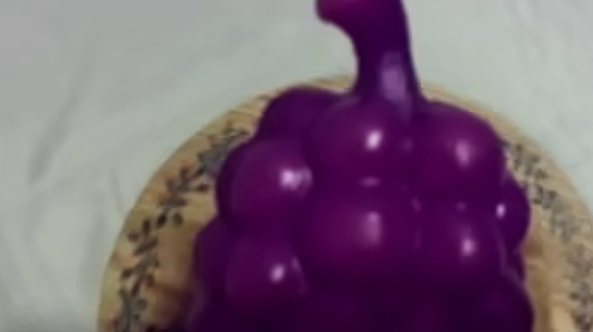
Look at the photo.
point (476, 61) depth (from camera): 40.0 cm
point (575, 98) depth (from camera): 39.2 cm
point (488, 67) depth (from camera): 39.9 cm
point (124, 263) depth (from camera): 34.3 cm
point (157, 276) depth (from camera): 34.2 cm
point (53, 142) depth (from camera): 38.1 cm
